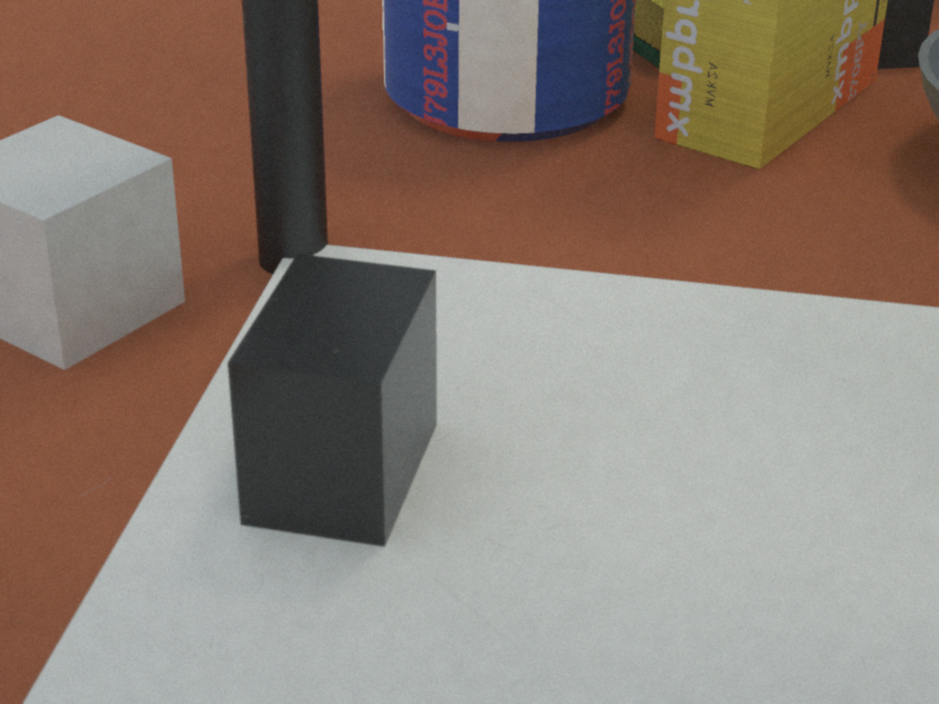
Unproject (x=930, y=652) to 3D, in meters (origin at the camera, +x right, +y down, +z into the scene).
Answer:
(0.096, 0.063, 0.353)

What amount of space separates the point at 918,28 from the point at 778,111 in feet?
0.34

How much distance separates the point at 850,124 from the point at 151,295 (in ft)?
0.84

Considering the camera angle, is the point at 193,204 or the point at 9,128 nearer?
the point at 193,204

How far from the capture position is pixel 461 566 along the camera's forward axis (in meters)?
0.38

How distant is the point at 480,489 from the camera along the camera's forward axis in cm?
39.9

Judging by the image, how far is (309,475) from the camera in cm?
37.5

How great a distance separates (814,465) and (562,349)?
0.08 meters

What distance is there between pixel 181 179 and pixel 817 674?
286mm

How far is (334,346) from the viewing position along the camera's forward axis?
36.9 cm

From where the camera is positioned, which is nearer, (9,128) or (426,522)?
(426,522)

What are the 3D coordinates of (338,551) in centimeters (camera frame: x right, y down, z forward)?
(-2.9, 4.5, 37.9)

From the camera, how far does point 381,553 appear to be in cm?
37.9

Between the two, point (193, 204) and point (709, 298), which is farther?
point (193, 204)

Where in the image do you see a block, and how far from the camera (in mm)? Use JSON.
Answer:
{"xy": [83, 240], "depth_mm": 442}

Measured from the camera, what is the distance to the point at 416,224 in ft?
1.72

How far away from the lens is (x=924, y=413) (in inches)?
16.83

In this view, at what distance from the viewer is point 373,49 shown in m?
0.64
